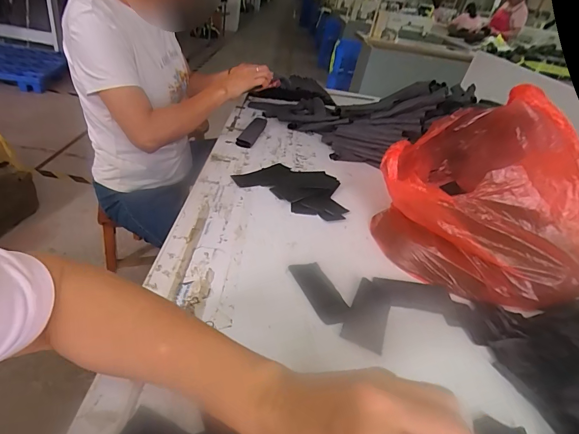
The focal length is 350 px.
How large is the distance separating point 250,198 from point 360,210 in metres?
0.23

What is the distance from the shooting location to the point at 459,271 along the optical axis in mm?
594

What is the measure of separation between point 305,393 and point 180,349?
88 millimetres

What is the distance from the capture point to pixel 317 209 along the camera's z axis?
720 millimetres

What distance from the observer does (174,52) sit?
0.98 meters

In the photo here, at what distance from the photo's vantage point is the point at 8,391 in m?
1.01

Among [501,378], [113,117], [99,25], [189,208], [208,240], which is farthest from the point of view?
[113,117]

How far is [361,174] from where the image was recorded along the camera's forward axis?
91.0 cm

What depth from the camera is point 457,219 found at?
56.5 centimetres

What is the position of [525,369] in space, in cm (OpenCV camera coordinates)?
(29.6, 19.4, 48.1)

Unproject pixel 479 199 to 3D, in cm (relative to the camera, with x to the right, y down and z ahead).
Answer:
(28.6, -2.6, 56.8)

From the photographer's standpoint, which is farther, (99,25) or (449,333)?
(99,25)

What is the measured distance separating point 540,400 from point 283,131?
0.84m

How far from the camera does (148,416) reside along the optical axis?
34.3 centimetres

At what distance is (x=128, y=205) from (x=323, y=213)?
0.58m

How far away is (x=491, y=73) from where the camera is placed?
1.50m

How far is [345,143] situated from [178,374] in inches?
33.46

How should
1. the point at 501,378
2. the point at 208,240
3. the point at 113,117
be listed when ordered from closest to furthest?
the point at 501,378 → the point at 208,240 → the point at 113,117

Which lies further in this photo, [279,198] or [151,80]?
[151,80]

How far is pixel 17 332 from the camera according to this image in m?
0.21

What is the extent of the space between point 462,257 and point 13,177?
1.85 meters

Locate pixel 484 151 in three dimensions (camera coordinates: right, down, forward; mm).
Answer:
(437, -147, 846)

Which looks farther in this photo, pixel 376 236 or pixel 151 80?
pixel 151 80
